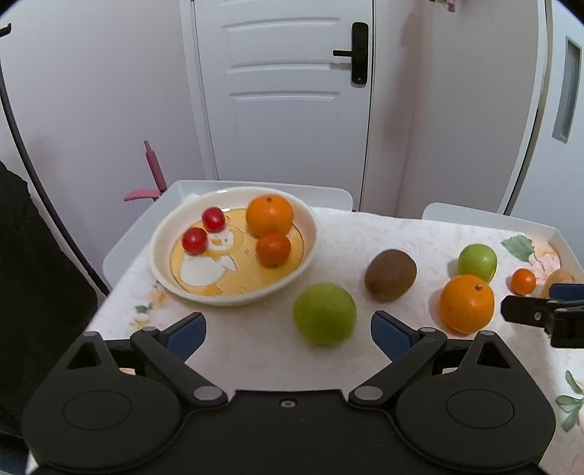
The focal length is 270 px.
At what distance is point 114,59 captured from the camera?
1.897ft

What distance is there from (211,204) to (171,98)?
0.910 m

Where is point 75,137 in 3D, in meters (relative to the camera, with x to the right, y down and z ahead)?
(-0.606, -0.330, 0.547)

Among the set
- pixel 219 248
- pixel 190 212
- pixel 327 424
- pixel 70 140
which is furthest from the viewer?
pixel 70 140

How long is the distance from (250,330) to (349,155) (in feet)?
3.620

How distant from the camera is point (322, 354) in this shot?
0.227 metres

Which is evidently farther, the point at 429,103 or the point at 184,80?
the point at 184,80

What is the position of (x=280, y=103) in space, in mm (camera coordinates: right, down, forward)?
(-36, -654, 1063)

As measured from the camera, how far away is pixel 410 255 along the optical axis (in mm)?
314

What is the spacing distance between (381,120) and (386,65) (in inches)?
9.79

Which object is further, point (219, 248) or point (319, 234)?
point (219, 248)

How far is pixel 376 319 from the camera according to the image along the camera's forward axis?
12.9 centimetres

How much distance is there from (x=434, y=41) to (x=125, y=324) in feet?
3.487

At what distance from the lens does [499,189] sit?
376mm

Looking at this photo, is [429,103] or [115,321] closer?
[115,321]

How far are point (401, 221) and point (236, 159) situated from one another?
1109mm

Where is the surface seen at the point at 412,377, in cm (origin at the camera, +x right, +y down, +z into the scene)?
(3.5, 3.5, 6.6)

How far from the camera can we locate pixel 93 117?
0.591 meters

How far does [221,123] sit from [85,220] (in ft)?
2.576

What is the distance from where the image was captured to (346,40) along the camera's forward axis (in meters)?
0.813

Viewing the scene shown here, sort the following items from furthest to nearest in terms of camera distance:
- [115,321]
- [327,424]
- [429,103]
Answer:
[429,103]
[115,321]
[327,424]

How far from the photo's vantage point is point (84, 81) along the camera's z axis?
0.501 m

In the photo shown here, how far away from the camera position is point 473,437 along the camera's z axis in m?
0.038
